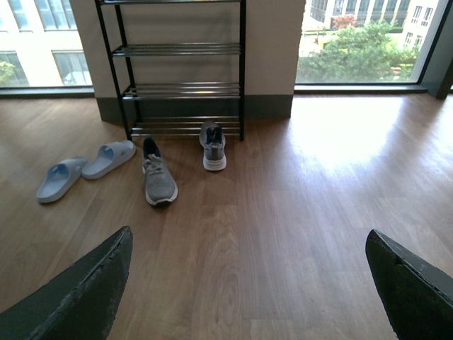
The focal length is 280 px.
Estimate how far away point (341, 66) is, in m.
1.77
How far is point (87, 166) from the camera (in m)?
1.06
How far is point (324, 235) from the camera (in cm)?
79.7
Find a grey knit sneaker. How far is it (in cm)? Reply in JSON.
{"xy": [213, 142], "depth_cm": 108.4}
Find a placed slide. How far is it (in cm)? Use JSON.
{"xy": [114, 154], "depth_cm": 110.1}
